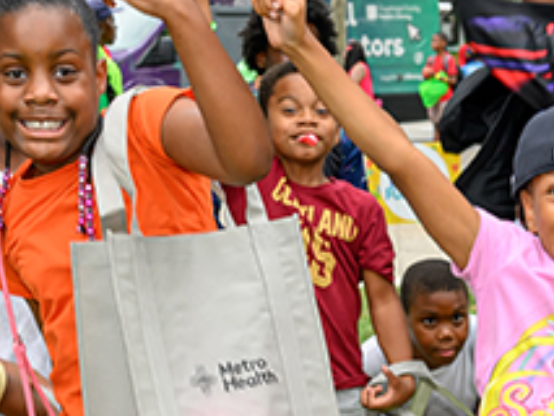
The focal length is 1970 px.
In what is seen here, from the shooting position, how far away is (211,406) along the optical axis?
2919 mm

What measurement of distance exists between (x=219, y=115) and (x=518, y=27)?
6.16 feet

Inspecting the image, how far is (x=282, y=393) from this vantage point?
2.95 meters

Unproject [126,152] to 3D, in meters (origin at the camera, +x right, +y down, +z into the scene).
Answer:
(-0.23, -0.08, 2.98)

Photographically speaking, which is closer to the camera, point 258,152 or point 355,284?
point 258,152

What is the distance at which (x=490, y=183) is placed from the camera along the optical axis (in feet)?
14.6

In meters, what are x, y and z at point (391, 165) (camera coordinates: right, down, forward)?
(0.18, -0.07, 3.04)

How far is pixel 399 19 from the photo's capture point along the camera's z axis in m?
24.9

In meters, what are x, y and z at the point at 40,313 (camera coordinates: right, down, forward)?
(-0.39, 0.17, 3.26)

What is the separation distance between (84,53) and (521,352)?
2.78ft

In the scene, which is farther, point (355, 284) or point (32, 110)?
point (355, 284)

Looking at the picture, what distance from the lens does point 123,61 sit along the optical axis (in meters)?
10.3

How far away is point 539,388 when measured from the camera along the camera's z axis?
10.4 feet

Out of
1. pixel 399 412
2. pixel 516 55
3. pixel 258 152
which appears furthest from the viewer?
pixel 516 55

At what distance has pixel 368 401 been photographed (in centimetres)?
361

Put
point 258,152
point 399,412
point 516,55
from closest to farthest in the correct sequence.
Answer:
1. point 258,152
2. point 399,412
3. point 516,55

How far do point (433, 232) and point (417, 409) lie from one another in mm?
685

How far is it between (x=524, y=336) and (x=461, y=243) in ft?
0.60

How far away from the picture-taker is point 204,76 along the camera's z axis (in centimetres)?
282

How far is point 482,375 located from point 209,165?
26.1 inches

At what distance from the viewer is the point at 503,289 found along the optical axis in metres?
3.20

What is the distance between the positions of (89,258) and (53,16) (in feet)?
1.37

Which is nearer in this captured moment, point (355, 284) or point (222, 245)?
point (222, 245)
